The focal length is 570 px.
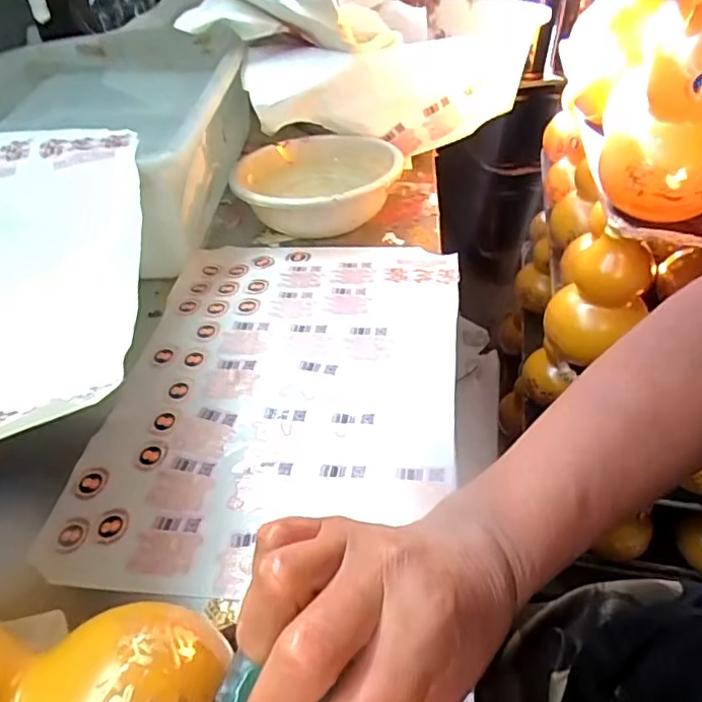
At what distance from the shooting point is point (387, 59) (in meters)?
0.68

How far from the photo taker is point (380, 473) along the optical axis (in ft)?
1.31

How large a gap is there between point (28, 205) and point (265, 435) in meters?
0.27

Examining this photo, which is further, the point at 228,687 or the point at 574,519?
the point at 574,519

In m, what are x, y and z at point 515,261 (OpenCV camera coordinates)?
(0.430, -0.234, 1.500)

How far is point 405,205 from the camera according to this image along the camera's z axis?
0.69 meters

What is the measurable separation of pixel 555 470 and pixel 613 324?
366 millimetres

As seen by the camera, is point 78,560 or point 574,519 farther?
point 78,560

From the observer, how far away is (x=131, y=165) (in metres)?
0.47

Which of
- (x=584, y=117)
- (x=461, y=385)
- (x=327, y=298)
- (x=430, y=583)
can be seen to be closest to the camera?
(x=430, y=583)

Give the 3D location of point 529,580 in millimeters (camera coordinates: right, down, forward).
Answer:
(74, 95, 238)

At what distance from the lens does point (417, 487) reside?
388mm

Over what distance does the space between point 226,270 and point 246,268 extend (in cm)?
2.1

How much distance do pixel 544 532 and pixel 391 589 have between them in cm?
9.2

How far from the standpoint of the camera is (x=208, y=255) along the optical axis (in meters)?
0.62

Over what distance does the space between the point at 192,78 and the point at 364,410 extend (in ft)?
1.97

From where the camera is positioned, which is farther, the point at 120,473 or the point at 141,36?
the point at 141,36

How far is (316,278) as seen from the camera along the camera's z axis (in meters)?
0.58

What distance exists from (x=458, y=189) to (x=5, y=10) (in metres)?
0.97

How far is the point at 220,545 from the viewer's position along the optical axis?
0.38 metres

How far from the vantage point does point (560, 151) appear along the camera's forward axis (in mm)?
938

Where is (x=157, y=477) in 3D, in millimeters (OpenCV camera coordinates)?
(-142, 93, 423)

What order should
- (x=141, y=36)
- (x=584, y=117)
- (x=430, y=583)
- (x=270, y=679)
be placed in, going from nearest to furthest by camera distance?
(x=270, y=679)
(x=430, y=583)
(x=584, y=117)
(x=141, y=36)
